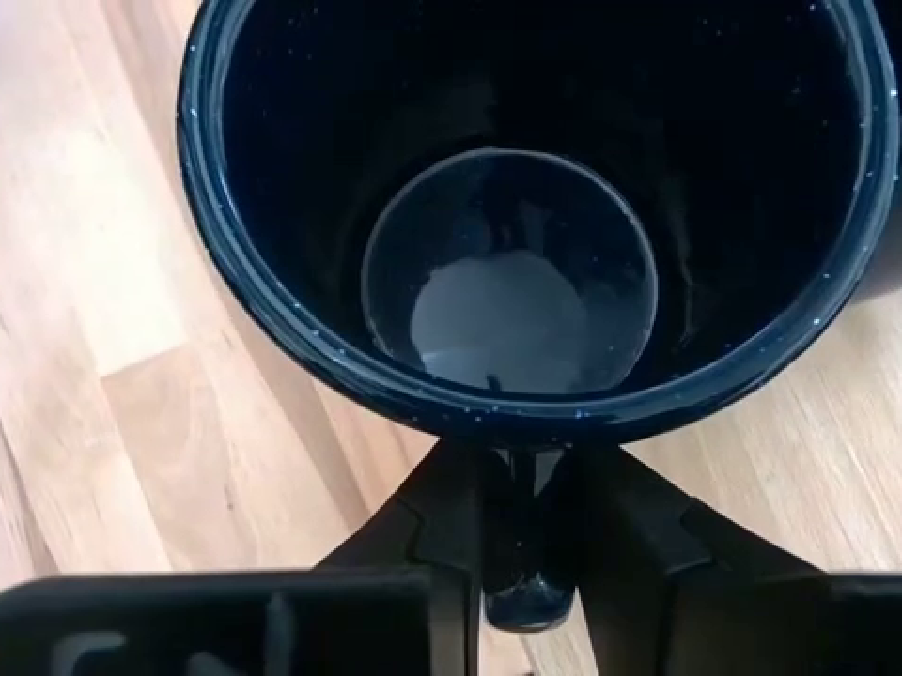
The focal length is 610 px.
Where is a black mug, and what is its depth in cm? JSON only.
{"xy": [521, 207], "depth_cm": 13.5}
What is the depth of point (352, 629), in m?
0.035
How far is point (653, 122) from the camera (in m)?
0.121
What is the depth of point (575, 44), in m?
0.118
